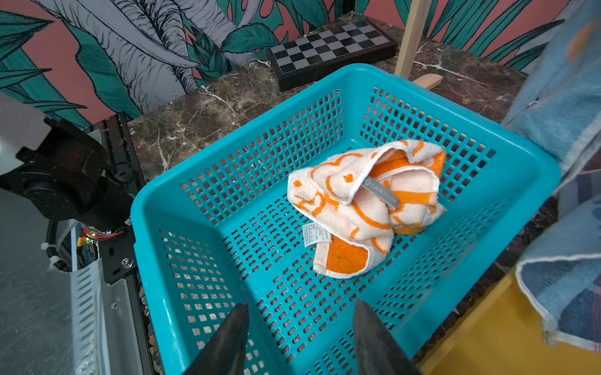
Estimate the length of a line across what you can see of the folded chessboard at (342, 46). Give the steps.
True size ≈ 27.7 cm
Edges: (273, 68), (384, 33)
Apparent size = √((384 - 273)² + (68 - 33)²) = 116 px
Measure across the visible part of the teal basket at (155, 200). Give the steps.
True size ≈ 35.3 cm
Edges: (158, 342), (510, 132)
Apparent size = √((510 - 158)² + (342 - 132)²) = 410 px
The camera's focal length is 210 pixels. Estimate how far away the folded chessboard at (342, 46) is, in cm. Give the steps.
Distance = focal length · true size / apparent size = 210 · 27.7 / 116 = 50.1 cm
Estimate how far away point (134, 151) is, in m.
0.432
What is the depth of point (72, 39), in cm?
39.8
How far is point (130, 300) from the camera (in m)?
0.275
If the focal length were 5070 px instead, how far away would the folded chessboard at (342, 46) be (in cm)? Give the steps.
Distance = focal length · true size / apparent size = 5070 · 27.7 / 116 = 1210.7 cm
